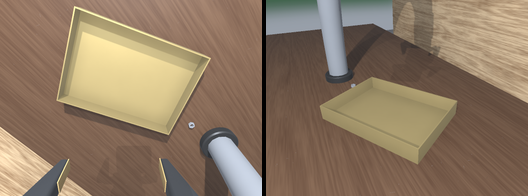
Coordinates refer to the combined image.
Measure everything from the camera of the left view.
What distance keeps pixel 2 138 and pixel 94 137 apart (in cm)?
37.8

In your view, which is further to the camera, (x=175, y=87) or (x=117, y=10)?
(x=175, y=87)

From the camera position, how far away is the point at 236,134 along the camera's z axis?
1.442 ft

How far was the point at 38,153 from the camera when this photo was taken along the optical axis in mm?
476

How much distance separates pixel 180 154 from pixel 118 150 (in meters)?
0.171

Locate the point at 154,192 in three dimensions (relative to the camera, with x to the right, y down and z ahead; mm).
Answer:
(74, 298, 538)

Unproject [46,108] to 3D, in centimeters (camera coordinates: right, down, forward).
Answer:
(-20.6, 2.6, 41.7)

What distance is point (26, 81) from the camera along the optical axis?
388mm

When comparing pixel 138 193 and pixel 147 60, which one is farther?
pixel 138 193

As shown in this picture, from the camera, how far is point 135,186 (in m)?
0.527

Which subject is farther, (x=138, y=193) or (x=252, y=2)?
(x=138, y=193)

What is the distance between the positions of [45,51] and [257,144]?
562 millimetres

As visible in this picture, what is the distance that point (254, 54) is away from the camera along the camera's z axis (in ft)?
1.165

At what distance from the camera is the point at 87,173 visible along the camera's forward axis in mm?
507

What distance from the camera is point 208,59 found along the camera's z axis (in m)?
0.326

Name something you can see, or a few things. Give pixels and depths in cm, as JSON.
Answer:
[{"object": "nut", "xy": [192, 126], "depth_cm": 42.8}, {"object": "tray", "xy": [126, 72], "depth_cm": 37.2}]

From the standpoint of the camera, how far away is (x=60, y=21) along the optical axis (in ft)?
1.096

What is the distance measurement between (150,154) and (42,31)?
390mm
